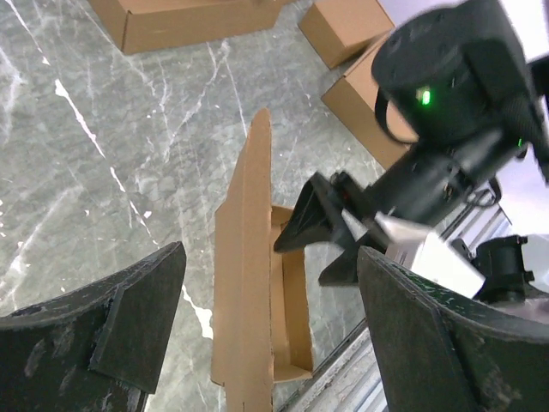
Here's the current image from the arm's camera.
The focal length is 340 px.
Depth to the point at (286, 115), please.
Roughly 50.3 cm.
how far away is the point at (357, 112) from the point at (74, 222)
It's about 41.8 cm.
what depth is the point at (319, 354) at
40.6 cm, roughly.
